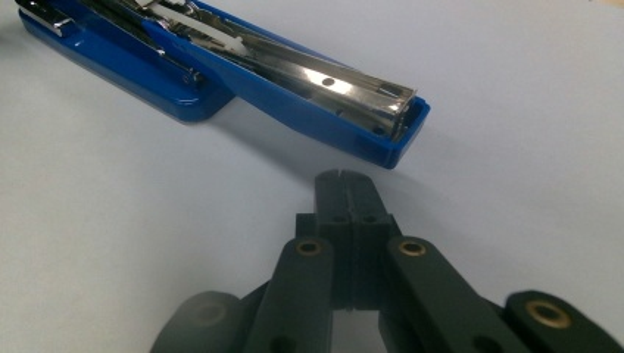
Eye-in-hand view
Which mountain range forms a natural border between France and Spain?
The Pyrenees form a natural border between France and Spain.

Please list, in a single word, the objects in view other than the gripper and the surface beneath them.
Stapler

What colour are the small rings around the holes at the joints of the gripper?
The rings around the joint holes are a brassy gold colour.

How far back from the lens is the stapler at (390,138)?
Close to 0.095 metres.

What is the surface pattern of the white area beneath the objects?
The white surface is plain, with no printed pattern.

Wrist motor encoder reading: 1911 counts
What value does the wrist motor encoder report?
1911 counts

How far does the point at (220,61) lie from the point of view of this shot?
0.116 metres from the camera.

